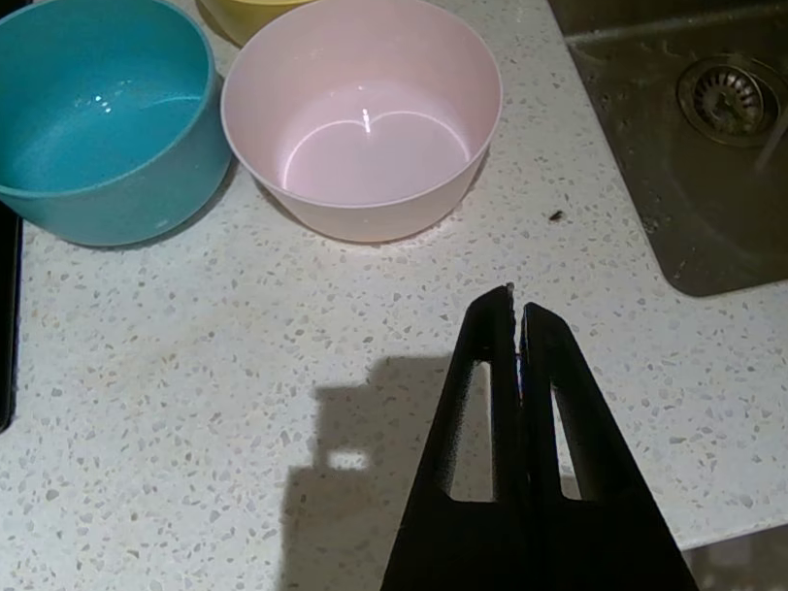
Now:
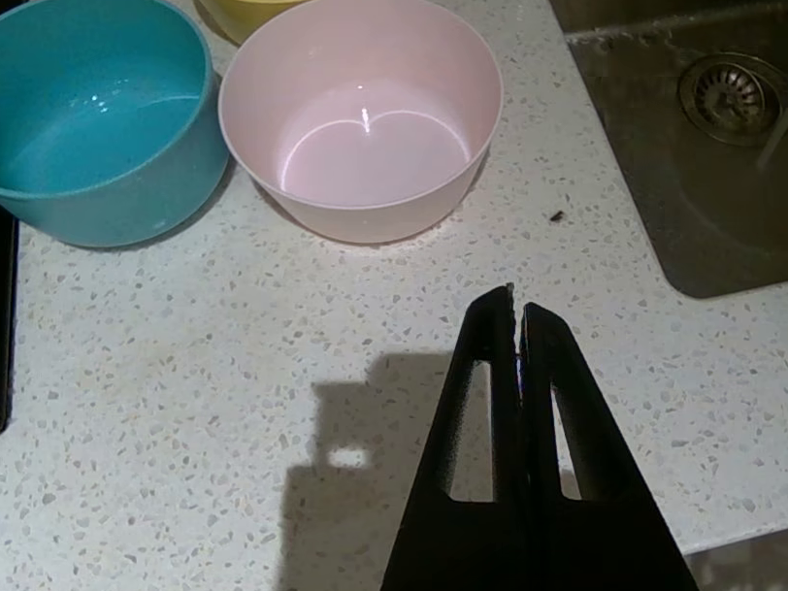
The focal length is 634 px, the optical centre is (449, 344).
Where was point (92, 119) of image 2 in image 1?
[95, 119]
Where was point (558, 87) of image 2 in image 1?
[557, 88]
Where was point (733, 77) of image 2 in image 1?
[731, 79]
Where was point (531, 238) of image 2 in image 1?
[530, 237]
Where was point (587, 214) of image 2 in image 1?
[586, 214]
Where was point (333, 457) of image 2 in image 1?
[334, 454]
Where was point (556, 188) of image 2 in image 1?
[555, 188]
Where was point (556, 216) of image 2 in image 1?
[555, 216]
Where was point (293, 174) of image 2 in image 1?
[294, 173]
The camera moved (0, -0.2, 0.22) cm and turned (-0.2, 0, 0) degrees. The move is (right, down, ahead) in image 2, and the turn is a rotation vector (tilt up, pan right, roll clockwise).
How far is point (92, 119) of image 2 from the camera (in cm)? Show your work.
Match in image 1: (95, 119)
Lens distortion: small
Corrected for the turn = (95, 119) rotated by (0.2, 0, 0) degrees = (95, 117)
Disparity in x = 95 − 92 = 3 px, too small to triangulate
Estimated depth ≈ 30.5 cm
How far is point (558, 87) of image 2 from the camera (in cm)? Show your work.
Match in image 1: (557, 88)
Lens distortion: small
Corrected for the turn = (557, 88) rotated by (0.2, 0, 0) degrees = (557, 85)
Disparity in y = 85 − 87 = -2 px, too small to triangulate
Estimated depth ≈ 32.1 cm
